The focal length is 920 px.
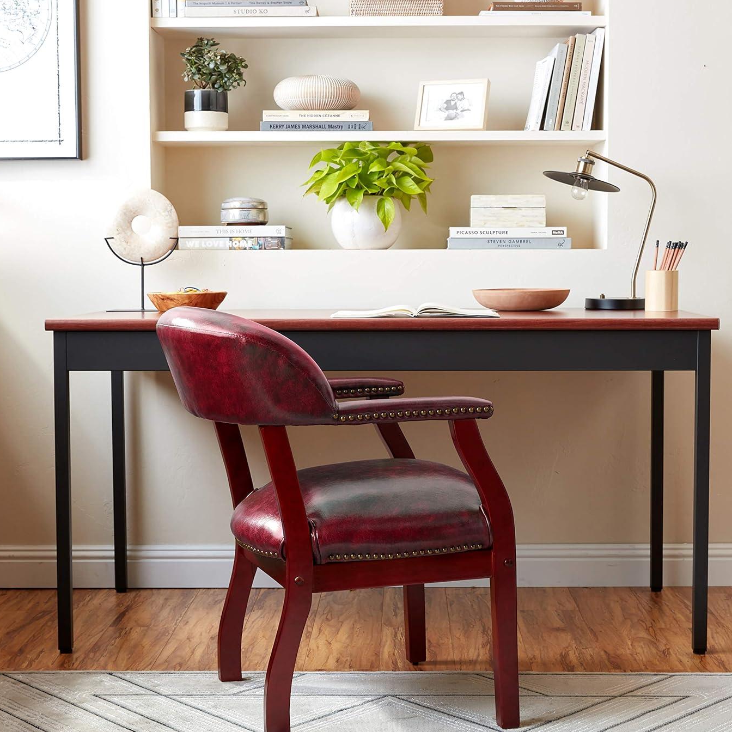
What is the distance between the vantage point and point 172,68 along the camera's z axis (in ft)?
9.17

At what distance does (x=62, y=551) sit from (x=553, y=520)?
139 centimetres

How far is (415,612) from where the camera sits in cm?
209

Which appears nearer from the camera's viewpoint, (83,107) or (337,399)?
(337,399)

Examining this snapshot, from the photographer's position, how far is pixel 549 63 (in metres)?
2.60

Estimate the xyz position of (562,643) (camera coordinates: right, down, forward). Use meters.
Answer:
(0.47, 0.67, 2.21)

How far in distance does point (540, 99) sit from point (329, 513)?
153 centimetres

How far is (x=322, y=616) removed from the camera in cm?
242

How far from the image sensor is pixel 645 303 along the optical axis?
96.2 inches

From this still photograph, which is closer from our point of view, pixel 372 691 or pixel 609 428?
pixel 372 691

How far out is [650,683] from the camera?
1961mm

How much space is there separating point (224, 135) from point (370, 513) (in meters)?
1.40

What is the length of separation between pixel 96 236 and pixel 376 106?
916 millimetres

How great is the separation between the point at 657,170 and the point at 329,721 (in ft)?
5.70

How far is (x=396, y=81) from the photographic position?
9.18 feet

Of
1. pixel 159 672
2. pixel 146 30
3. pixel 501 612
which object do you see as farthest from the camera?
pixel 146 30

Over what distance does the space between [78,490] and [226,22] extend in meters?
1.41

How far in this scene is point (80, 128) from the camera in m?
2.61

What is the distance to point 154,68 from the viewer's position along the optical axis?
2.68 meters

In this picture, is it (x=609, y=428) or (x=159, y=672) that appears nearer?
(x=159, y=672)

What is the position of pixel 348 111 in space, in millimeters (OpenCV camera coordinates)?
(-49, -721, 2624)

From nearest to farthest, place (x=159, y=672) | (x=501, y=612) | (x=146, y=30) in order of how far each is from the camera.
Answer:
(x=501, y=612)
(x=159, y=672)
(x=146, y=30)

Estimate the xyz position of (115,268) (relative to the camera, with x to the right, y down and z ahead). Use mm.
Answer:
(-719, -279, 2657)
